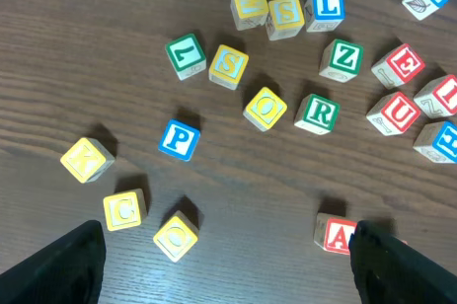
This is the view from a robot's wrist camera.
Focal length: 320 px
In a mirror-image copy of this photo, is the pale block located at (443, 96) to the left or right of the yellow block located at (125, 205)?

Left.

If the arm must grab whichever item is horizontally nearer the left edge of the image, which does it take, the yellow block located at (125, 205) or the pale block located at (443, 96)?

The yellow block.

